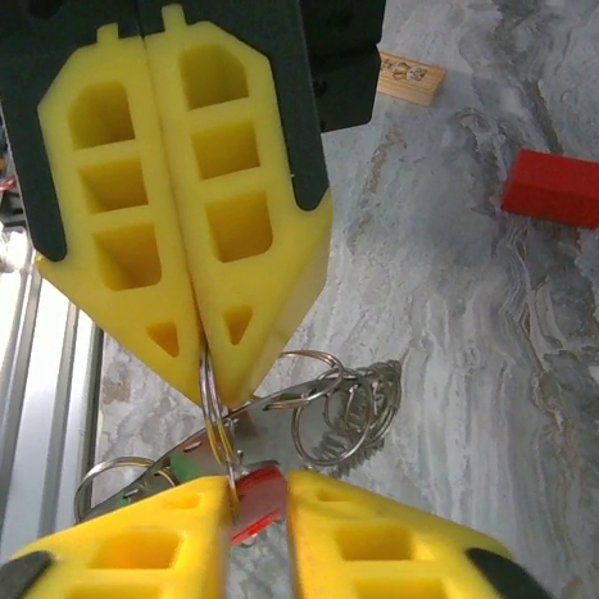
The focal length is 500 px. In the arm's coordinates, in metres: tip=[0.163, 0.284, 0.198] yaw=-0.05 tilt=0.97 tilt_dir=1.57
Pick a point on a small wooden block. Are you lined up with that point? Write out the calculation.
Small wooden block: at (408, 77)
Where the gripper would land if lowered straight down: (282, 561)
Offset right in the picture ≈ 0.113 m
Offset up in the picture ≈ 0.335 m
Picture right, in the arm's axes = (cos(yaw), sin(yaw)) = (cos(-0.05), sin(-0.05)) = (0.999, -0.050)
Picture up, in the arm's axes = (-sin(yaw), cos(yaw)) = (0.050, 0.999)
Move = offset right * picture right + offset up * picture up = 0.113 * (0.999, -0.050) + 0.335 * (0.050, 0.999) = (0.130, 0.329) m
Goal = tip + move = (0.163, 0.284) + (0.130, 0.329) = (0.293, 0.613) m
Length of the move = sqrt(0.130^2 + 0.329^2) = 0.354 m
Lined up (within 0.02 m)? 0.354 >= 0.02, so no
